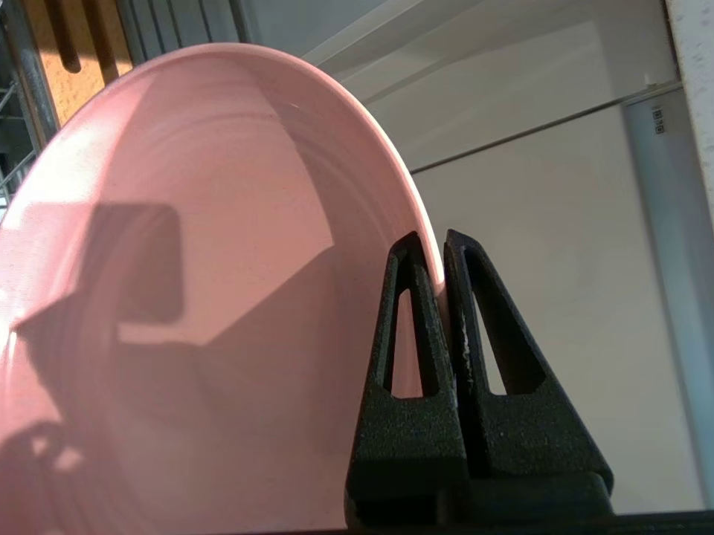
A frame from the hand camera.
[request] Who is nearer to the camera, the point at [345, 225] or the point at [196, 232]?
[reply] the point at [345, 225]
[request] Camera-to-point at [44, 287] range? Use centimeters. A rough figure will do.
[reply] approximately 21 cm
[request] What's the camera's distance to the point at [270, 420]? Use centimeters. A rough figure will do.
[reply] approximately 19 cm
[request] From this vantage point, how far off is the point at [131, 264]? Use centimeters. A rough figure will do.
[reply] approximately 22 cm
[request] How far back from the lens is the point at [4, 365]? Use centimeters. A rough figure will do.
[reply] approximately 20 cm
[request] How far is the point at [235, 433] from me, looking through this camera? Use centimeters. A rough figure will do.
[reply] approximately 20 cm
